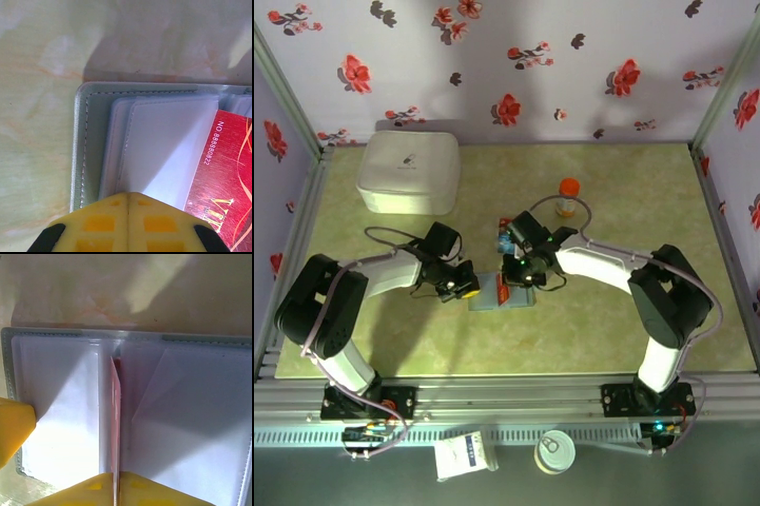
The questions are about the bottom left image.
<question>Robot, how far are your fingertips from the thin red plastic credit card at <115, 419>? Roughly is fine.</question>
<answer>about 4 centimetres</answer>
